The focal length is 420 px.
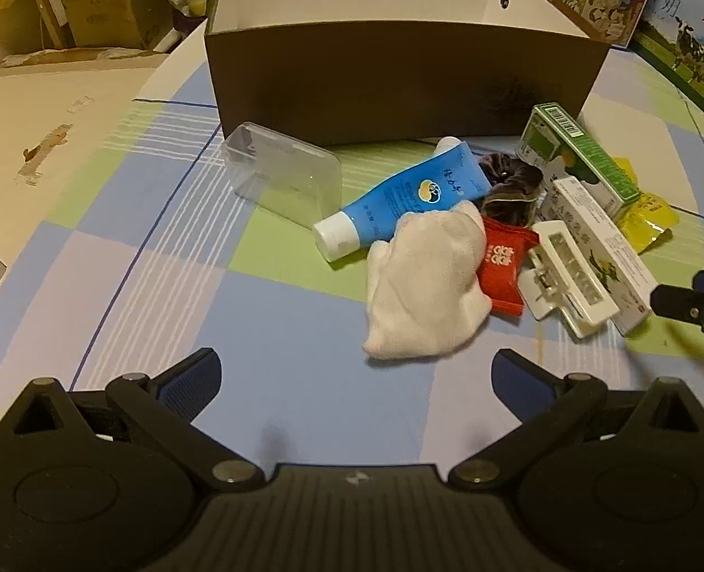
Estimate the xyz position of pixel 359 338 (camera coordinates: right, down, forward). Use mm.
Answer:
(5, 33, 257)

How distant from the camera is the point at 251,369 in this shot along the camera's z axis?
242 mm

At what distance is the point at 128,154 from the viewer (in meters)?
0.33

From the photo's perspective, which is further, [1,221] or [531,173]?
[1,221]

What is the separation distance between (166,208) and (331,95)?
0.517 ft

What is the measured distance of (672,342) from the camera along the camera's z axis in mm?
258

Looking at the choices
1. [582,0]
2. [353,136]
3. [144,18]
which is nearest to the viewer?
[353,136]

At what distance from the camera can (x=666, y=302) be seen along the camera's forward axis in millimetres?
190

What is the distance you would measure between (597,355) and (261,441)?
0.23 meters

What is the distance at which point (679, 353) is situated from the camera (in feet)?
0.83

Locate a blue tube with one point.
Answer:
[400, 202]

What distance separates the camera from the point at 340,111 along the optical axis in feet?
1.01

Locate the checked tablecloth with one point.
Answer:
(156, 288)

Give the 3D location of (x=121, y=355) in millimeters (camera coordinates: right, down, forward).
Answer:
(-150, 48, 239)

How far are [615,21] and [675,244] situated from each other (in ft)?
1.36

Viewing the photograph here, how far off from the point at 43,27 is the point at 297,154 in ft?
4.71

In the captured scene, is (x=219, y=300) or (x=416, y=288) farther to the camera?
(x=219, y=300)

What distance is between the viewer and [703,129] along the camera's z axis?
0.41 metres

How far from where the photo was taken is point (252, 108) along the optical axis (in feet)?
0.95

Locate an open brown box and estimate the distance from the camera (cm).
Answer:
[400, 88], 29.6 cm
